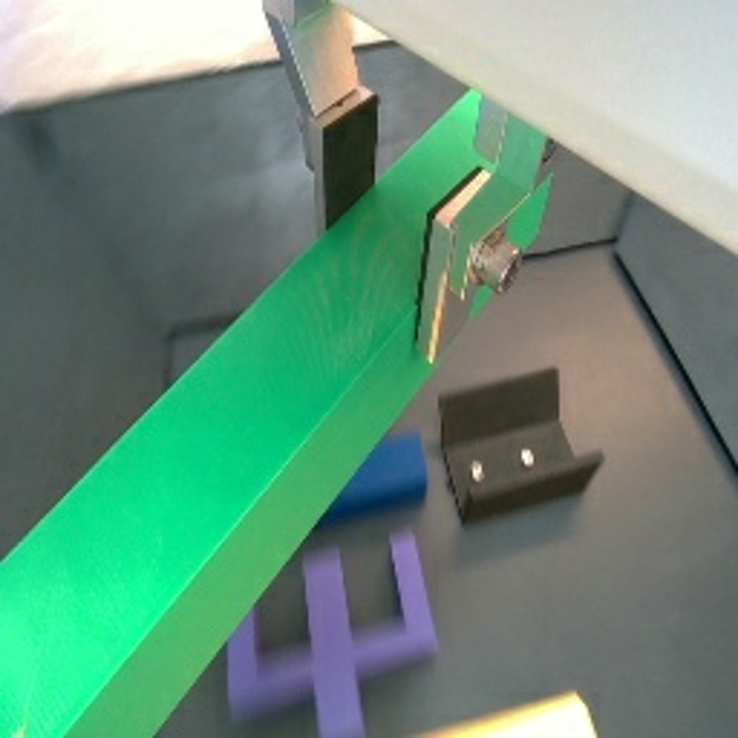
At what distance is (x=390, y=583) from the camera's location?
38.8cm

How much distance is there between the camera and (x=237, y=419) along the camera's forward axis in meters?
0.123

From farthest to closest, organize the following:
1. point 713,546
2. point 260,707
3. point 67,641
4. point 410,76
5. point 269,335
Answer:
point 410,76 → point 713,546 → point 260,707 → point 269,335 → point 67,641

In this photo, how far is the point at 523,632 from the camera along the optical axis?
1.205 feet

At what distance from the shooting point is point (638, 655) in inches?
14.06

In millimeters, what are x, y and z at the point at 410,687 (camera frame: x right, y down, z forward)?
(40, 186, 352)

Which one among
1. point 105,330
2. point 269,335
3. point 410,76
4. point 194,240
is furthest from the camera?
point 410,76

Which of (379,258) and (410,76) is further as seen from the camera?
(410,76)

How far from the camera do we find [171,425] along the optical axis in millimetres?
121

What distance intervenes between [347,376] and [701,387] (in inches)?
19.03

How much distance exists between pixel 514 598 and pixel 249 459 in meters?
0.331

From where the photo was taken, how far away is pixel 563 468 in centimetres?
37.9

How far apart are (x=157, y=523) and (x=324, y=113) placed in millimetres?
99

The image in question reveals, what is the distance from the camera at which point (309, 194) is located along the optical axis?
0.514 meters

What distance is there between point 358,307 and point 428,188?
46 millimetres

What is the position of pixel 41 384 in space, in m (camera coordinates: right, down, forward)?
(-0.268, 0.008, 0.377)

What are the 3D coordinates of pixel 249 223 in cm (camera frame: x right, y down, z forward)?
(-12.6, -12.7, 51.1)

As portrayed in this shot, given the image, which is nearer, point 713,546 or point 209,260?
point 713,546

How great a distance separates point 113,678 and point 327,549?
1.031 feet

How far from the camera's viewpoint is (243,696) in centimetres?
32.6

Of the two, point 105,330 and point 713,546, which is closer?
point 713,546

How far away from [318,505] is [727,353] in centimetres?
49.0

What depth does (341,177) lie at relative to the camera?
0.147 m
